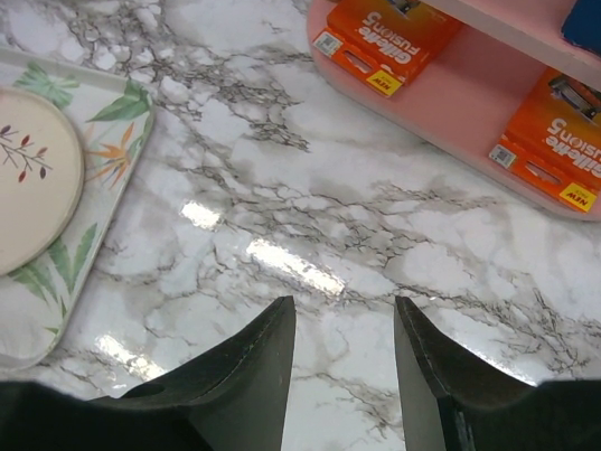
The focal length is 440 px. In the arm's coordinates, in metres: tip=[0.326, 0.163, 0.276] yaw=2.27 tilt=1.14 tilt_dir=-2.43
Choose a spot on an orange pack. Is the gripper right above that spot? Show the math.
Orange pack: at (384, 37)
Spot straight below the gripper: (366, 347)
Error right in the picture ≈ 0.023 m
Error up in the picture ≈ 0.282 m
Picture right, in the arm's axes = (cos(yaw), sin(yaw)) = (cos(2.27), sin(2.27)) = (-0.644, 0.765)
Picture up, in the arm's axes = (-sin(yaw), cos(yaw)) = (-0.765, -0.644)
Move = error right · picture right + error up · picture up = 0.023 · (-0.644, 0.765) + 0.282 · (-0.765, -0.644) = (-0.231, -0.164) m
Target = tip + move = (0.326, 0.163) + (-0.231, -0.164) = (0.095, -0.001) m
Length of the move = √((-0.231)² + (-0.164)²) = 0.283 m
Lined up (within 0.02 m)? 0.283 ≥ 0.02, so no
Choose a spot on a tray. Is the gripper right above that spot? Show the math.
Tray: at (108, 107)
Spot straight below the gripper: (366, 347)
Error right in the picture ≈ -0.271 m
Error up in the picture ≈ 0.251 m
Picture right, in the arm's axes = (cos(yaw), sin(yaw)) = (cos(2.27), sin(2.27)) = (-0.644, 0.765)
Picture up, in the arm's axes = (-sin(yaw), cos(yaw)) = (-0.765, -0.644)
Move = error right · picture right + error up · picture up = -0.271 · (-0.644, 0.765) + 0.251 · (-0.765, -0.644) = (-0.017, -0.369) m
Target = tip + move = (0.326, 0.163) + (-0.017, -0.369) = (0.309, -0.206) m
Length of the move = √((-0.017)² + (-0.369)²) = 0.369 m
Lined up (within 0.02 m)? 0.369 ≥ 0.02, so no
